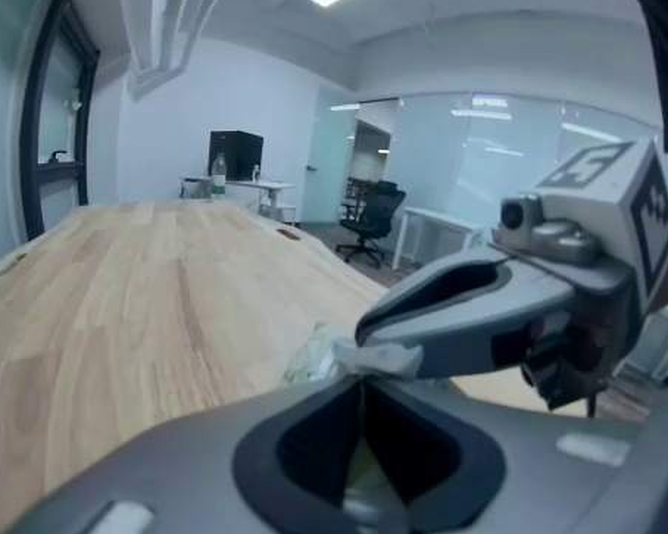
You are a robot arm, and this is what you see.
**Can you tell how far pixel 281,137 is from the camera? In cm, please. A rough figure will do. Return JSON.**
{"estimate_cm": 305}

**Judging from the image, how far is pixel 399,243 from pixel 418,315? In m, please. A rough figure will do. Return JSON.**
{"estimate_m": 2.63}

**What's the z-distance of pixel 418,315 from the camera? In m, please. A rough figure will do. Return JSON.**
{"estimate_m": 0.10}

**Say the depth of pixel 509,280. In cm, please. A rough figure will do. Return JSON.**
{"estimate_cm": 9}

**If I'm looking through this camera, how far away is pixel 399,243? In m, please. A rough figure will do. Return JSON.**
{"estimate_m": 2.60}

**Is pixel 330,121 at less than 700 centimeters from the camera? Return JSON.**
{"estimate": true}

